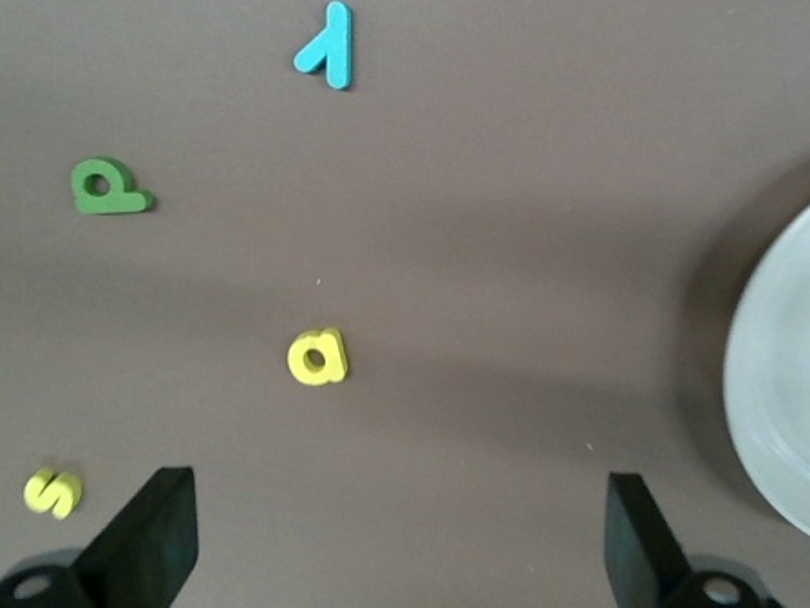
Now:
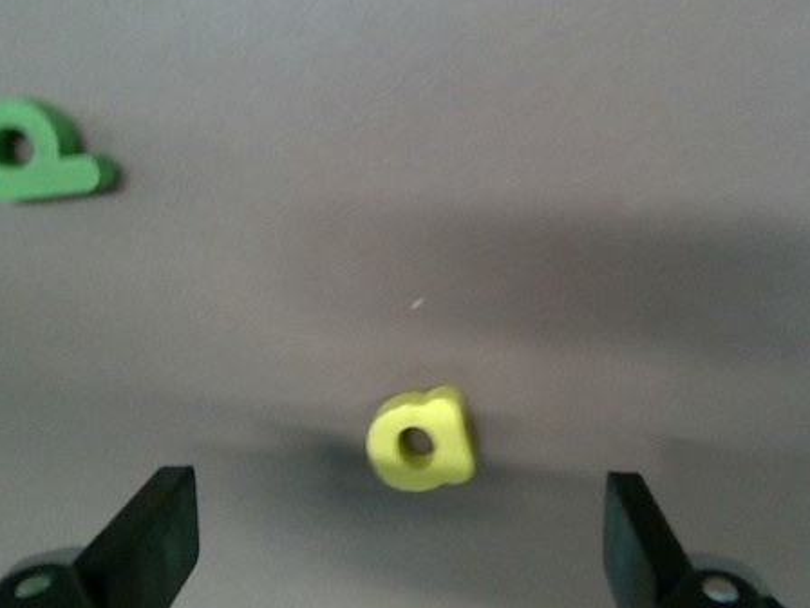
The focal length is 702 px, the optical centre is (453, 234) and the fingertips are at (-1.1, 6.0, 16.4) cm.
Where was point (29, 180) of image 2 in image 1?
[106, 203]
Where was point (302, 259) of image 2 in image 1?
[256, 254]
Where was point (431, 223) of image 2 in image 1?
[328, 238]
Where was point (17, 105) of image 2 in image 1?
[102, 162]
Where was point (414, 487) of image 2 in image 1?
[312, 382]
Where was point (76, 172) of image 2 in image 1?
[133, 200]
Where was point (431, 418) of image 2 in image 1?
[323, 345]
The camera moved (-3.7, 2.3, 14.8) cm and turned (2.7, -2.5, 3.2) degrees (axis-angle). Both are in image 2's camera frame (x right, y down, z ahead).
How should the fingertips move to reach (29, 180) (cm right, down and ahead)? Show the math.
Same point in image 1: (106, 203)
Lens distortion: small
Without the rotation = (106, 203) rotated by (-2.7, 2.5, -3.2) degrees = (143, 255)
Parallax in x = 143 − 29 = 114 px
Pixels from centre = 143 − 453 = -310 px
Depth = (focal length × move right − pixels from centre × move ahead) / parallax = (702 × (-3.7) − (-310) × 14.8) / 114 = (-2597.4 − (-4588)) / 114 = 1990.6 / 114 = 17.5 cm
Right of the camera = (x − centre x) × depth / focal length = (29 − 453) × 17.5 / 702 = -10.6 cm
Down from the camera = (y − centre y) × depth / focal length = (180 − 234) × 17.5 / 702 = -1.3 cm
Offset = (right, down, depth) − fingertips = (-10.6, -1.3, 17.5) − (-1.1, 6.0, 16.4) = (-9.5, -7.3, 1.1) cm
Would closing now pinch that exact spot? no
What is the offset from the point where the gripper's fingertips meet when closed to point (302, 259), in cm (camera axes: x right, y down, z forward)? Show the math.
Same point in image 1: (256, 254)
Lens distortion: small
Without the rotation = (256, 254) rotated by (-2.7, 2.5, -3.2) degrees = (290, 297)
Parallax in y = 297 − 259 = 38 px
Pixels from centre = 297 − 234 = 63 px
Depth = (focal length × move down − pixels from centre × move ahead) / parallax = (702 × 2.3 − 63 × 14.8) / 38 = (1614.6 − 932.4) / 38 = 682.2 / 38 = 18.0 cm
Right of the camera = (x − centre x) × depth / focal length = (302 − 453) × 18.0 / 702 = -3.9 cm
Down from the camera = (y − centre y) × depth / focal length = (259 − 234) × 18.0 / 702 = 0.6 cm
Offset = (right, down, depth) − fingertips = (-3.9, 0.6, 18.0) − (-1.1, 6.0, 16.4) = (-2.8, -5.4, 1.6) cm
Would closing now pinch that exact spot? no
